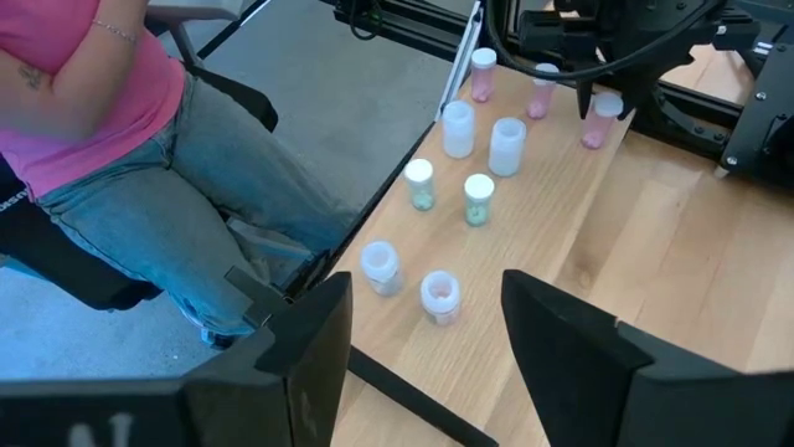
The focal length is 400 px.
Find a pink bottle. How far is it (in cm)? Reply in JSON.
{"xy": [484, 57], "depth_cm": 45.6}
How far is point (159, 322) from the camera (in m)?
1.365
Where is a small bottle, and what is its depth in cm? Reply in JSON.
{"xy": [608, 103], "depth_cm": 39.2}
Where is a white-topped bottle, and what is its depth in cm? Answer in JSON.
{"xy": [439, 283], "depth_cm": 33.5}
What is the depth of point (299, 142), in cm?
174.2
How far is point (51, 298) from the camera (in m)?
1.468
